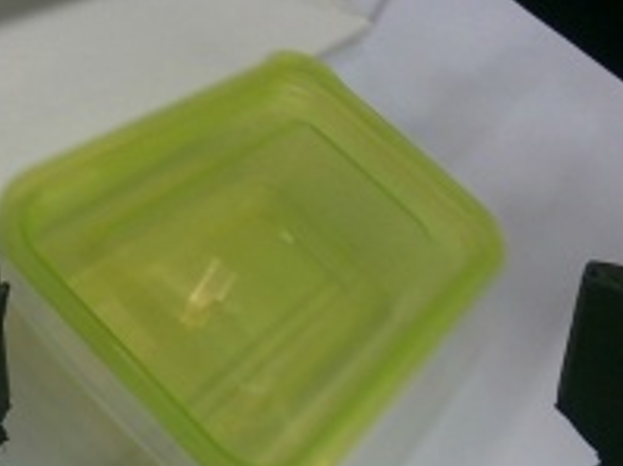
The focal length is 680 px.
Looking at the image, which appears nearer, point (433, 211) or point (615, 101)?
point (433, 211)

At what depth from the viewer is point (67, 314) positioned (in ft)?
0.509

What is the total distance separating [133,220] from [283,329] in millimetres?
67

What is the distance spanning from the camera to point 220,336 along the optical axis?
0.757 feet

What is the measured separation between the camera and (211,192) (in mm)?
263

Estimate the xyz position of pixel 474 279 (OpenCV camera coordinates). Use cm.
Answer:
(5.2, 1.6, 23.2)

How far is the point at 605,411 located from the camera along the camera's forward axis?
0.090 m

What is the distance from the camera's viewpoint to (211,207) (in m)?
0.261

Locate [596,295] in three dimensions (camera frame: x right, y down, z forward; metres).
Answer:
(0.036, 0.008, 0.091)

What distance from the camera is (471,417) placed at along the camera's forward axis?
26.0 centimetres

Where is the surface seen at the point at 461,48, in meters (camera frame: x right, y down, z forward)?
(0.089, -0.111, 0.434)

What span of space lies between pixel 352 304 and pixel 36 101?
141 millimetres

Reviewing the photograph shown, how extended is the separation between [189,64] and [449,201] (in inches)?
4.95

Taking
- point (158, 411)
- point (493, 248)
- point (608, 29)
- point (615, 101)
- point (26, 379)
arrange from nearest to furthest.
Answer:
point (158, 411) < point (26, 379) < point (493, 248) < point (615, 101) < point (608, 29)

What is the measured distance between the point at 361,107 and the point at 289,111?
0.090 ft

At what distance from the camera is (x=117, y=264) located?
0.228 meters

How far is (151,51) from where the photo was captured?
0.287 m

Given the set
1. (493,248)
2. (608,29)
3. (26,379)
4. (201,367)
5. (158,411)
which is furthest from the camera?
(608,29)

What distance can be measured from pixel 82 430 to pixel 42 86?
0.431 feet

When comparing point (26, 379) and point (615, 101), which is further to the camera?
point (615, 101)

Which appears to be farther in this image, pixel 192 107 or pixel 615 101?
pixel 615 101

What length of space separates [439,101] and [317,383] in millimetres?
206

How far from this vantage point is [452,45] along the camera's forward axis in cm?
43.1
